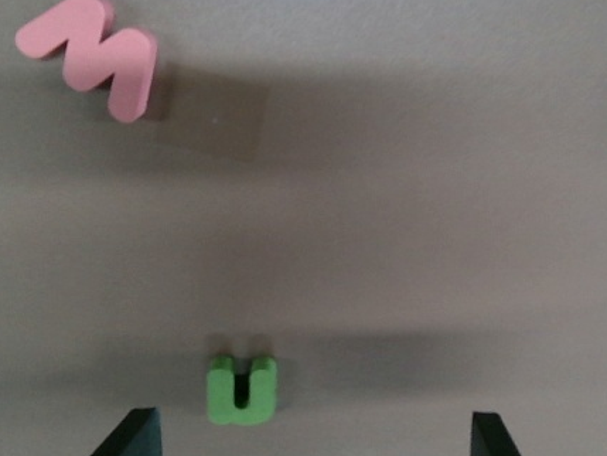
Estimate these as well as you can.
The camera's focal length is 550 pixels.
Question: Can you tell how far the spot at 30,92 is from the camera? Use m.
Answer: 0.166

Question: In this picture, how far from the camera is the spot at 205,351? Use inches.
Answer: 7.7

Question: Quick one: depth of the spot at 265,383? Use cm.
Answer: 19.1

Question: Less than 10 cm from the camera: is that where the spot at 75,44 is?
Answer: nope

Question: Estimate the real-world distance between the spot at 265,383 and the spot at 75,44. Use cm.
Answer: 12.0

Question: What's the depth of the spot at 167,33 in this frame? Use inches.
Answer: 6.3

